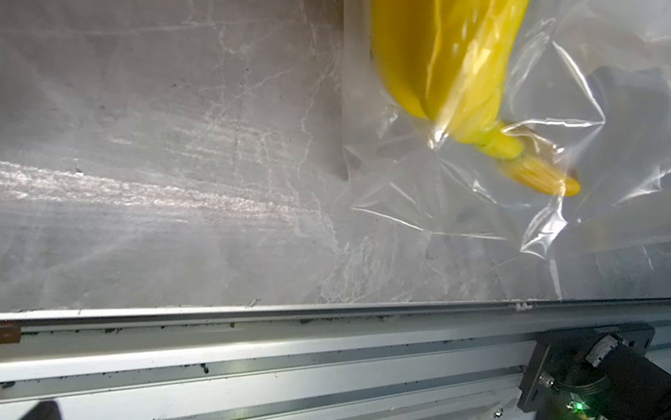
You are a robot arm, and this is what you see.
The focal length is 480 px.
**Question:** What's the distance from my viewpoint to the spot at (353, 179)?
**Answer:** 25.0 centimeters

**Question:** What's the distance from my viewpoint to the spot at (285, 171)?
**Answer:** 22.5 centimeters

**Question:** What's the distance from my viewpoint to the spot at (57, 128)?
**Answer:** 16.5 centimeters

